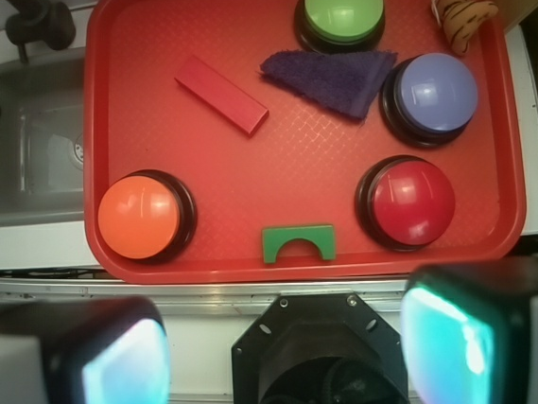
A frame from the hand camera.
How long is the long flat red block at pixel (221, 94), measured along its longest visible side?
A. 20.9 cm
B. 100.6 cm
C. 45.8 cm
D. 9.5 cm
D
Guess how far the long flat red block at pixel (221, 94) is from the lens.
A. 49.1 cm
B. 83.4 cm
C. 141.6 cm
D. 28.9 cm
D
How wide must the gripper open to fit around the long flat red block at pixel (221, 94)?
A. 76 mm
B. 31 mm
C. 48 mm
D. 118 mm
B
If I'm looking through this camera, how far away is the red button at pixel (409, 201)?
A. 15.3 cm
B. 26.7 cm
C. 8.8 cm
B
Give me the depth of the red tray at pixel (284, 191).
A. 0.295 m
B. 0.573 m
A
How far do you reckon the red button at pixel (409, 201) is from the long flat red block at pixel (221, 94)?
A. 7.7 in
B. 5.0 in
A
